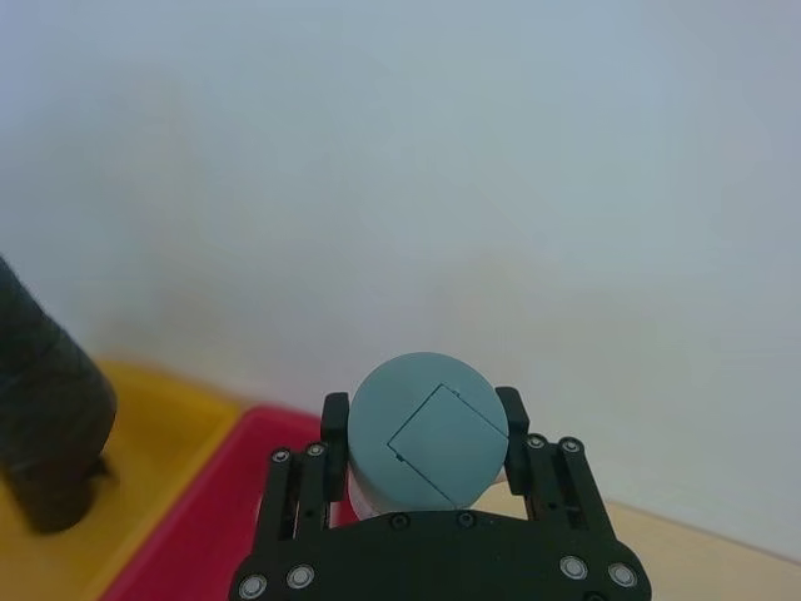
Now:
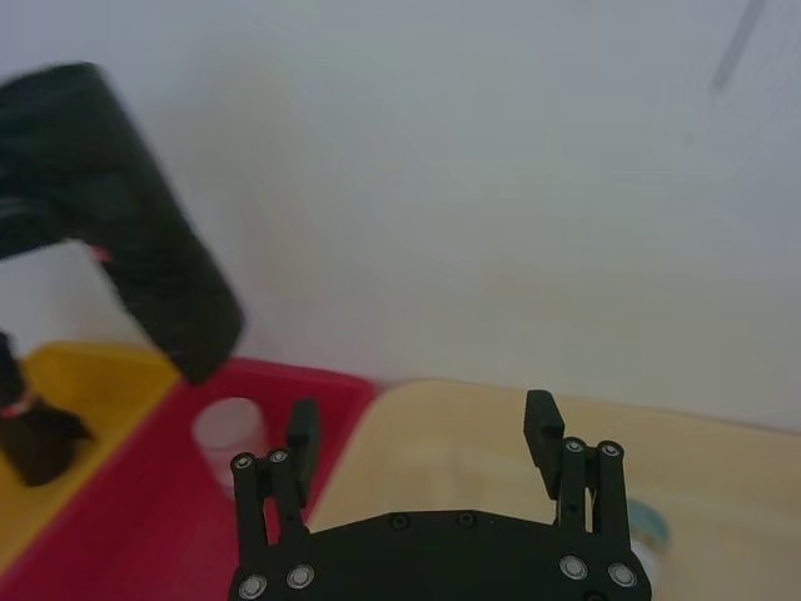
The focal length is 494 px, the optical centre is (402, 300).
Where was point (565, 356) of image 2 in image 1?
[705, 489]
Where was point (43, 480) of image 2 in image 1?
[57, 530]
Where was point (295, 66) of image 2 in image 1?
[479, 119]
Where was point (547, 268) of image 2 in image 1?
[723, 401]
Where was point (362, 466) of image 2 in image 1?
hidden
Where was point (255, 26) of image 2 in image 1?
[440, 61]
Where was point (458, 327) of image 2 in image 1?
[583, 435]
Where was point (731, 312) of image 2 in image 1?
out of view
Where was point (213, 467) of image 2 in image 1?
hidden
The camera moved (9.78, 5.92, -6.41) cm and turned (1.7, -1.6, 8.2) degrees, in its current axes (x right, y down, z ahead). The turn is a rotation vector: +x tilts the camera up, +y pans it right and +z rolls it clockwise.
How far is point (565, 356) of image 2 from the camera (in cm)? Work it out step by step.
Match in image 1: (705, 489)
Lens distortion: small
Corrected for the turn = (705, 489) rotated by (-1.7, 1.6, -8.2) degrees = (754, 462)
Disparity in x = 754 − 565 = 189 px
Pixels from centre = 754 − 402 = 352 px
Depth = (focal length × move right − pixels from centre × move ahead) ÷ disparity = (494 × 9.78 − 352 × (-6.41)) ÷ 189 = (4831.32 − (-2256.32)) ÷ 189 = 7087.64 ÷ 189 = 37.5 cm
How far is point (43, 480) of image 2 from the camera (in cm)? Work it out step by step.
Match in image 1: (57, 530)
Lens distortion: small
Corrected for the turn = (57, 530) rotated by (-1.7, 1.6, -8.2) degrees = (109, 590)
Disparity in y = 590 − 480 = 110 px
Pixels from centre = 590 − 300 = 290 px
Depth = (focal length × move down − pixels from centre × move ahead) ÷ disparity = (494 × 5.92 − 290 × (-6.41)) ÷ 110 = (2924.48 − (-1858.9)) ÷ 110 = 4783.38 ÷ 110 = 43.5 cm
